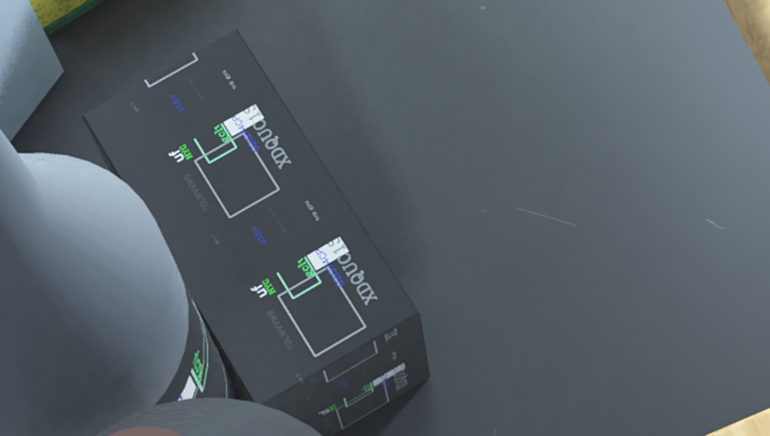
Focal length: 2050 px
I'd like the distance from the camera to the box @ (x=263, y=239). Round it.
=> ~68 cm
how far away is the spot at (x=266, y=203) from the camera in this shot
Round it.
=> ~68 cm
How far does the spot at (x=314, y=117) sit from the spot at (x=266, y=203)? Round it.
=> ~10 cm
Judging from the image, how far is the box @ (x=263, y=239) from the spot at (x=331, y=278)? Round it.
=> ~3 cm
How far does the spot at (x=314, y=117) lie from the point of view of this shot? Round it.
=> ~77 cm
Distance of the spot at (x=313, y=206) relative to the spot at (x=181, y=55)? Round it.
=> ~13 cm
